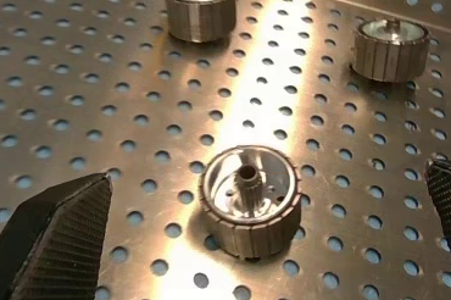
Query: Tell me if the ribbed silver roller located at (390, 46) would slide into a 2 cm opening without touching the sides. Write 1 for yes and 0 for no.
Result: 0
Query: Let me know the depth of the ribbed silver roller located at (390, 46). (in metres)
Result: 0.219 m
